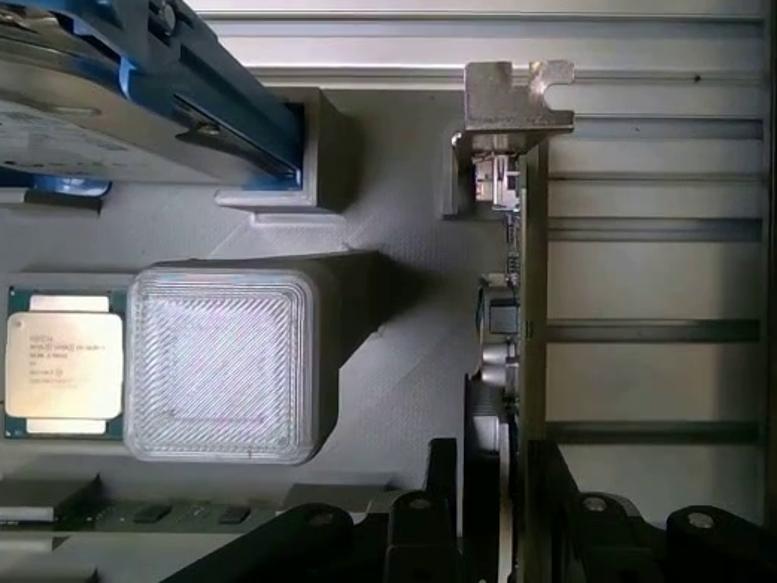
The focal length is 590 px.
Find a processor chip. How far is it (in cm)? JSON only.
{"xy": [63, 355], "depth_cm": 20.8}
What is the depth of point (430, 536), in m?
0.085
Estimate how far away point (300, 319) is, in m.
0.082
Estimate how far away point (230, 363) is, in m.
0.081
